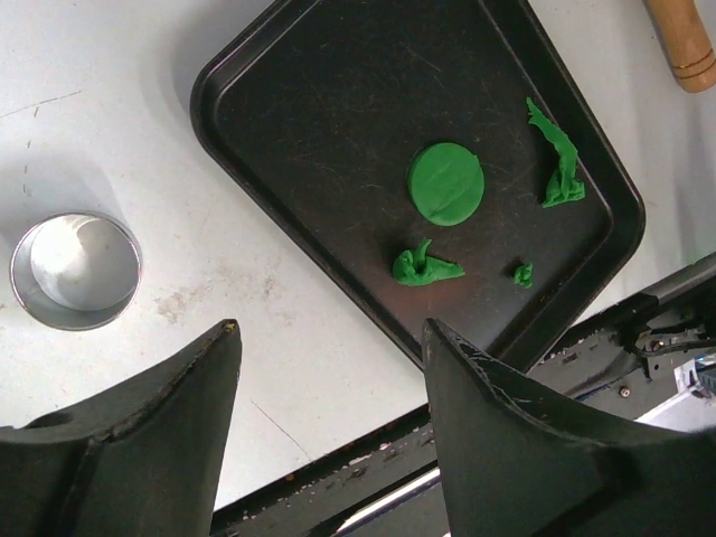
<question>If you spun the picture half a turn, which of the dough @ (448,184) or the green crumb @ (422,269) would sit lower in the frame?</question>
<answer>The dough</answer>
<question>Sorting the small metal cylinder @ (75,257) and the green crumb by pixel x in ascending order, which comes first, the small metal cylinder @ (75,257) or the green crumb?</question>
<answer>The small metal cylinder</answer>
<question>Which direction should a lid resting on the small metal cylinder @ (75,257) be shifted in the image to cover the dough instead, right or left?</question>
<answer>Right</answer>
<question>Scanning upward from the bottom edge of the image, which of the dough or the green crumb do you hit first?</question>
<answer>The green crumb</answer>
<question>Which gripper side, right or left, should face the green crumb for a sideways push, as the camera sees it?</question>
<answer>Right</answer>
